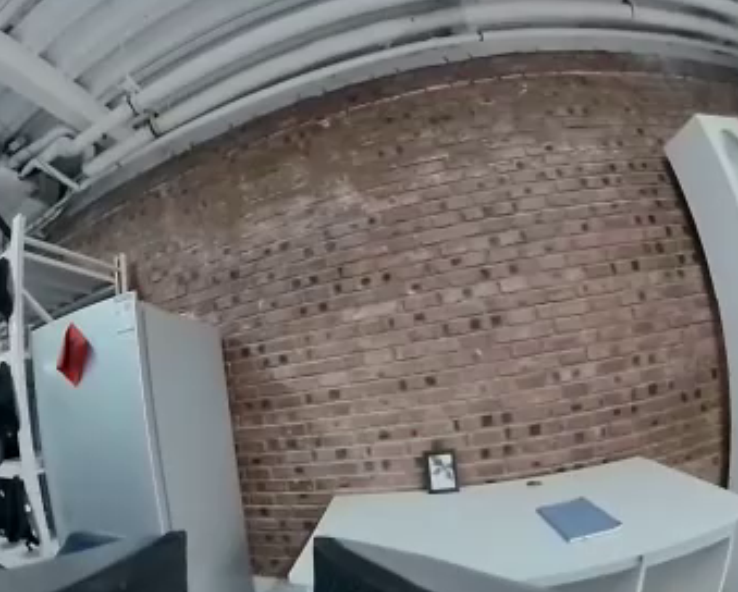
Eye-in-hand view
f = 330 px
the spot at (231, 399) ↔ the desk at (534, 529) distance - 45.0 inches
the spot at (123, 432) ↔ the spot at (281, 499) distance - 29.7 inches
the spot at (490, 340) ↔ the spot at (395, 275) distance - 16.7 inches
the spot at (205, 477) ↔ the spot at (227, 423) distance - 10.9 inches
the desk at (534, 529) distance to camera - 28.6 inches
